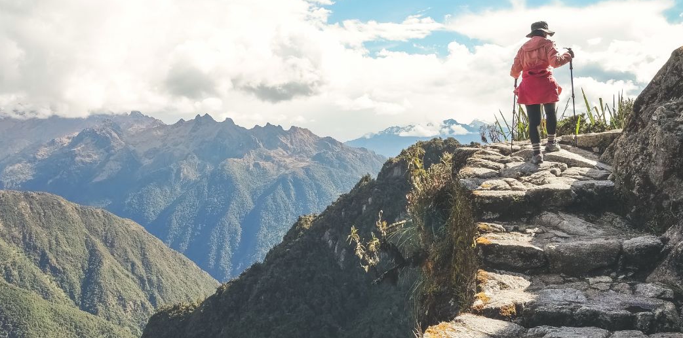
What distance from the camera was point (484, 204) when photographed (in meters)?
7.31

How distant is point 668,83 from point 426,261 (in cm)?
388

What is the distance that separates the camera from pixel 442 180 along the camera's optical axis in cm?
826

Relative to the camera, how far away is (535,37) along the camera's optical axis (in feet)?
31.2

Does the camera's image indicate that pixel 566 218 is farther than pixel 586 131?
No

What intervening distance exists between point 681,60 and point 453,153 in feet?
10.8

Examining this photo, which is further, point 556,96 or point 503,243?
point 556,96

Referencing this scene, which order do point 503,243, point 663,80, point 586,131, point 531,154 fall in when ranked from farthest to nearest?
point 586,131
point 531,154
point 663,80
point 503,243

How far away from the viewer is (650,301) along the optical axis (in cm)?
498

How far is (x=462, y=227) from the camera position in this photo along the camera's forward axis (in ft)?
22.7

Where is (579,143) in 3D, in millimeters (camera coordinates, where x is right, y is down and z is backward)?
(4035, -427, -10543)

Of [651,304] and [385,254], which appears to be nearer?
[651,304]

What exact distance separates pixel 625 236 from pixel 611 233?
0.71 ft

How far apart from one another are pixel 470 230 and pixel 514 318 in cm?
176

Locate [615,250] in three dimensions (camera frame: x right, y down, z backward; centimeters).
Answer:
(260, 79, -590)

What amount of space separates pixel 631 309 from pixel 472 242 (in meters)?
1.88

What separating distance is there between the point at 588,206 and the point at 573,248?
4.88 feet

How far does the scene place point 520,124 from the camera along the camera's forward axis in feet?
42.3

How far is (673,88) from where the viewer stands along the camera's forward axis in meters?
7.89

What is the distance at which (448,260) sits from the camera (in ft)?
23.1

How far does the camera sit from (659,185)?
6452mm

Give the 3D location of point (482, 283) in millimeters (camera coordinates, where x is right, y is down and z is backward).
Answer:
(1323, 1099, -5727)

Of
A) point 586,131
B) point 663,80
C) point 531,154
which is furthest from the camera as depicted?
point 586,131
